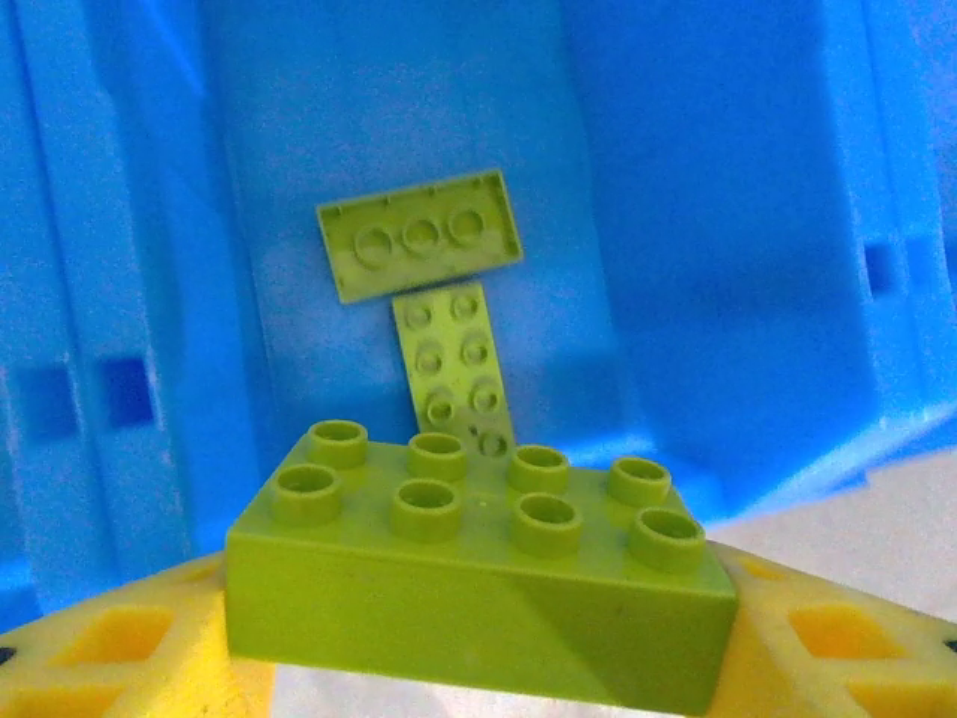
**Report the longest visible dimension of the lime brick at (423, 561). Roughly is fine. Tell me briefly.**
Estimated 6cm.

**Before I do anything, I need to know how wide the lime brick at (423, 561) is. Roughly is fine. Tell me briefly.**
Something like 3cm.

